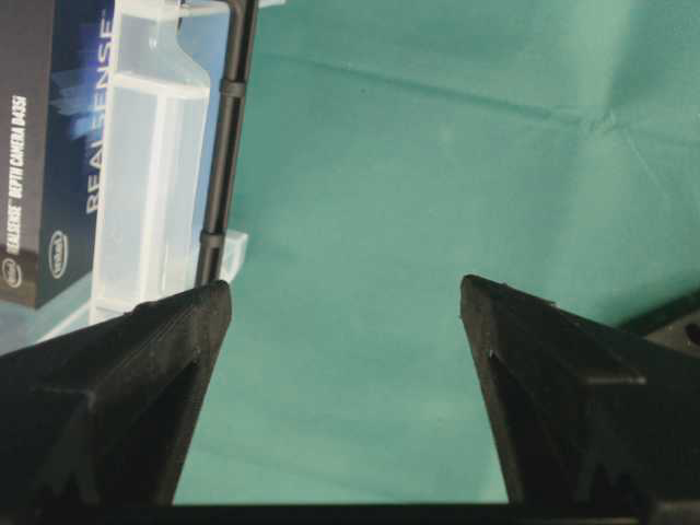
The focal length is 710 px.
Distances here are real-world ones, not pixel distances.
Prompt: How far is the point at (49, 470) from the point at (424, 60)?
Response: 304 mm

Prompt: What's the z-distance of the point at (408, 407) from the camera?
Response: 415 mm

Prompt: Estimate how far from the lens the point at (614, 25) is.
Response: 331 mm

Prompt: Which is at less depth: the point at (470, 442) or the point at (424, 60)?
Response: the point at (424, 60)

